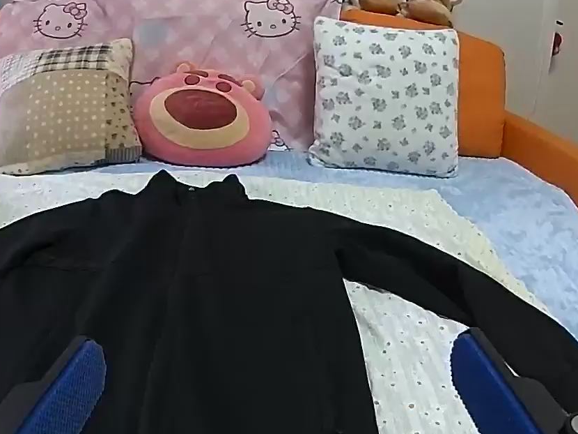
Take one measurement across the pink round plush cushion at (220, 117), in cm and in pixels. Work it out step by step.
True size ~ 33.8 cm
Endpoints: (134, 117), (269, 117)
Size in pixels = 269 - 134 = 135 px
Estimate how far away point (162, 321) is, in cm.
46.7
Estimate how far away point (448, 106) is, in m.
1.04
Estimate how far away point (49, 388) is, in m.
0.08
